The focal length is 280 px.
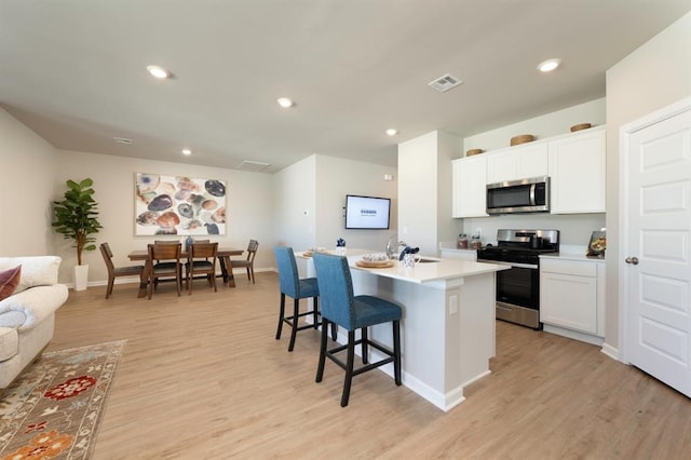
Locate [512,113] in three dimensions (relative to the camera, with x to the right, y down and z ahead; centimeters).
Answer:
(209, -145, 352)

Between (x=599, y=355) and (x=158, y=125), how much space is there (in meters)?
5.81

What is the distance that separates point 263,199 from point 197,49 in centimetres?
519

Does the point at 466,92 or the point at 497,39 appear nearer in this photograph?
the point at 497,39

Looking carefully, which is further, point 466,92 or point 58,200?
point 58,200

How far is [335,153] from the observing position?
17.9 ft

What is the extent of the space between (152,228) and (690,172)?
25.2ft

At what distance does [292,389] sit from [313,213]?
3792mm

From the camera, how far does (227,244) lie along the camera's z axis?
6.76 meters

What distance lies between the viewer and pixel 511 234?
3863 mm

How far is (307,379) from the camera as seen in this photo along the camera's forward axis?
219 centimetres

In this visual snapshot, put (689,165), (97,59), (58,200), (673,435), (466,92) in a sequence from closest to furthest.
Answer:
(673,435) → (689,165) → (97,59) → (466,92) → (58,200)

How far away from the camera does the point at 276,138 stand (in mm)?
4578

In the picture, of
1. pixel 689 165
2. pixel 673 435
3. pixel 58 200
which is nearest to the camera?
pixel 673 435

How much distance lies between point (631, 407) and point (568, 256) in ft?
5.24

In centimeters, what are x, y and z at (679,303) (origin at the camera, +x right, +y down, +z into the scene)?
(237, 53, 200)

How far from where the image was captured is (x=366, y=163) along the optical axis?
616 cm

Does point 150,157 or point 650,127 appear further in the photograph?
point 150,157

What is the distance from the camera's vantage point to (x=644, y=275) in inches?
89.4

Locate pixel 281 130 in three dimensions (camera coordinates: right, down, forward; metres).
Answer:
(-0.95, -1.48, 4.16)

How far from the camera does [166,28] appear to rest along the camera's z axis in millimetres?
2035

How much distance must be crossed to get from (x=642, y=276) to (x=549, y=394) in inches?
50.7

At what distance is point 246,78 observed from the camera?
2721mm
